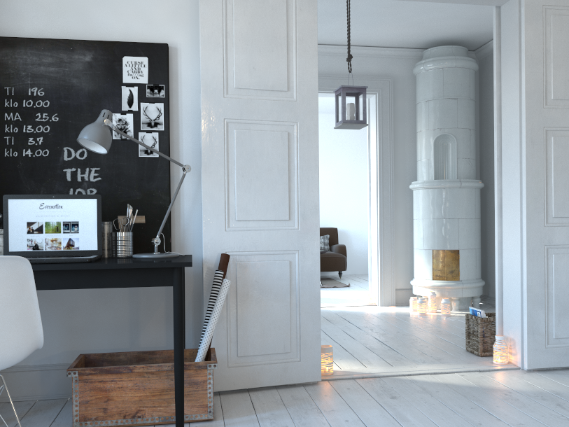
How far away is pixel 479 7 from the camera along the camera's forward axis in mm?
5481

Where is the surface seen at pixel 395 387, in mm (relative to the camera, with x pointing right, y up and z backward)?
(616, -969, -3414)

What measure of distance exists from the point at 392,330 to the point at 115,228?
9.01 feet

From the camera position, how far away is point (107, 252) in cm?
320

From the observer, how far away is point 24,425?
2891mm

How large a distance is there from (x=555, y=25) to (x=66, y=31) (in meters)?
2.84

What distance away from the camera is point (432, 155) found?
6392mm

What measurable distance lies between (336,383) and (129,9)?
2.38 m

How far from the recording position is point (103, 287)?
2.71m

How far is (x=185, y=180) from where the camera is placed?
348 cm

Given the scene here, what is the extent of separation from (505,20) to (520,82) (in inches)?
18.1

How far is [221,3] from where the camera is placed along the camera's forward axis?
133 inches

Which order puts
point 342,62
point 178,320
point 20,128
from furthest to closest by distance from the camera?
point 342,62 > point 20,128 > point 178,320

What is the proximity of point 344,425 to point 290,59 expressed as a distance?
6.45 feet

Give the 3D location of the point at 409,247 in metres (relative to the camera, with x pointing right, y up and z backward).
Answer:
(1.39, -0.38, -6.83)

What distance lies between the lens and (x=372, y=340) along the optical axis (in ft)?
15.7

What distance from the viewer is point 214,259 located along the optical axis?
333 cm

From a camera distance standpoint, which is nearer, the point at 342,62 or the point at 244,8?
the point at 244,8

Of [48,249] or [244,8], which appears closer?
[48,249]

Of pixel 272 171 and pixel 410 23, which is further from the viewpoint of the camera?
pixel 410 23

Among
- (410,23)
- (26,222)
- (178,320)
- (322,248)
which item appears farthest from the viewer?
(322,248)

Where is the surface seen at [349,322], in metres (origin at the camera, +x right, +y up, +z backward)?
(0.60, -1.01, -5.69)

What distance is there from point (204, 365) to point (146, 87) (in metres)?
1.53
